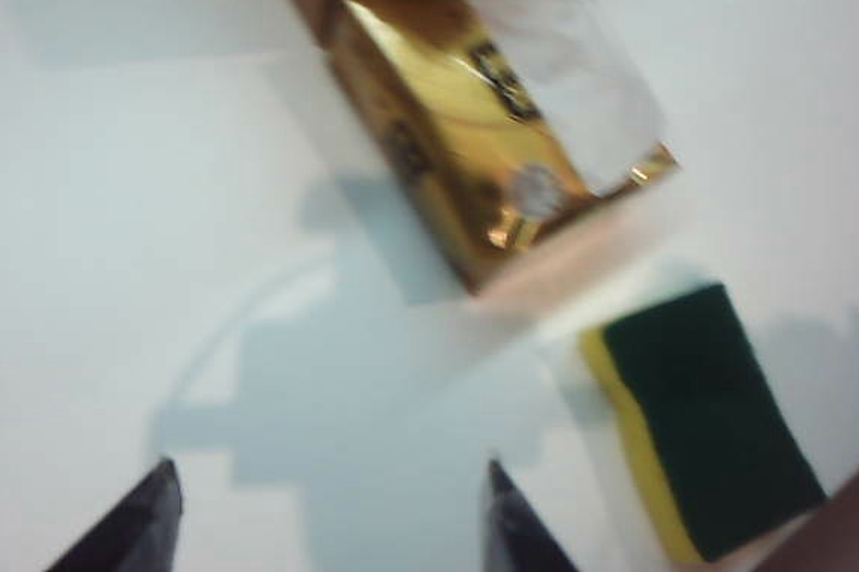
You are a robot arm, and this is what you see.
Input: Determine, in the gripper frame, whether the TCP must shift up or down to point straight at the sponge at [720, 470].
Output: Down.
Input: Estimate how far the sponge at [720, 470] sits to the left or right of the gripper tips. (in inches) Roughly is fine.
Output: 6 in to the right.
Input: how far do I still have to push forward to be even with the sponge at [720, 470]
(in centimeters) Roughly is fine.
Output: 14 cm.
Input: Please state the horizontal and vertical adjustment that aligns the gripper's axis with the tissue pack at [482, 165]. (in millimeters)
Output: 43 mm to the right / 41 mm down.
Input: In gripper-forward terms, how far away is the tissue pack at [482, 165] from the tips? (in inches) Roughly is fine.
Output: 8 in.
